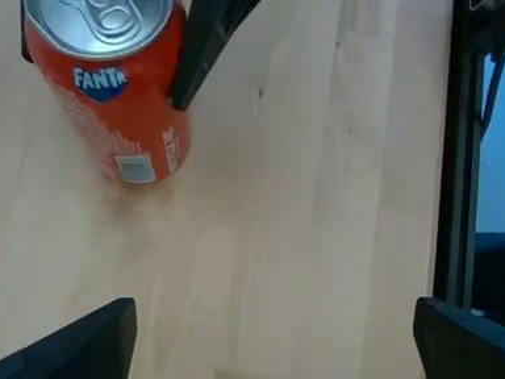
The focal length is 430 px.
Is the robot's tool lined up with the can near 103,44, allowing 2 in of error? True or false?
false

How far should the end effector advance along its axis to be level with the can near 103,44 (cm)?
7.5

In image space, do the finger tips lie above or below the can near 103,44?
below

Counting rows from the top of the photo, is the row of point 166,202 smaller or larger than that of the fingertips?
smaller

